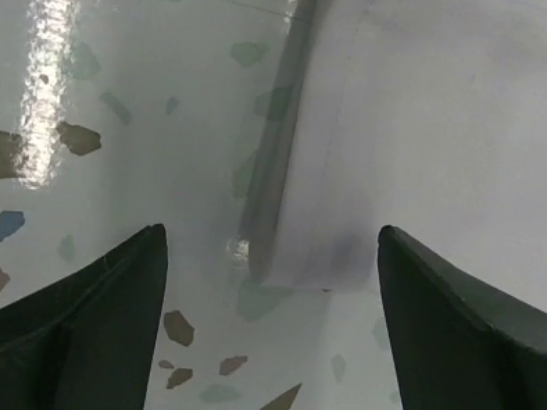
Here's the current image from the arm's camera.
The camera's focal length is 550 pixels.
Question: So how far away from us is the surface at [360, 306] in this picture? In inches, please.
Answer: Estimated at 7.3 inches.

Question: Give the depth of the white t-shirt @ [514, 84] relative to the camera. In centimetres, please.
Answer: Roughly 16.5 centimetres from the viewpoint.

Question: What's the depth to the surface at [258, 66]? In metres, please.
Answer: The depth is 0.152 metres.

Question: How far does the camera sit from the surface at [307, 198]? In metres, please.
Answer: 0.168 metres from the camera.

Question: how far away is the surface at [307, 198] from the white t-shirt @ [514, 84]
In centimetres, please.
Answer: approx 7.3 centimetres

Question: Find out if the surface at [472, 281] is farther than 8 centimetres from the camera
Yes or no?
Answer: Yes

